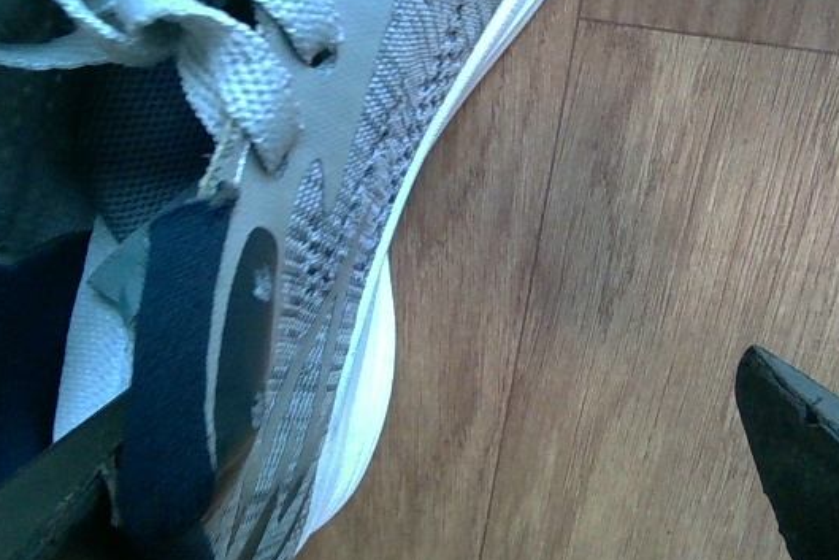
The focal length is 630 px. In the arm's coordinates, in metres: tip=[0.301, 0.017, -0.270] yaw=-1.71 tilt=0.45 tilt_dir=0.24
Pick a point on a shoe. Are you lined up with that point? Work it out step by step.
Shoe: pixel (199, 48)
Going straight down, the gripper lands at: (496, 280)
Error right in the image ≈ -0.027 m
Error up in the image ≈ 0.044 m
Image right, in the arm's axes = (cos(yaw), sin(yaw)) = (cos(-1.71), sin(-1.71)) = (-0.139, -0.990)
Image up, in the arm's axes = (-sin(yaw), cos(yaw)) = (0.990, -0.139)
Move = error right · image right + error up · image up = -0.027 · (-0.139, -0.990) + 0.044 · (0.990, -0.139) = (0.047, 0.021) m
Target = tip + move = (0.301, 0.017) + (0.047, 0.021) = (0.348, 0.038) m
Distance to move = √(0.047² + 0.021²) = 0.051 m
Lined up (within 0.02 m)? 0.051 ≥ 0.02, so no
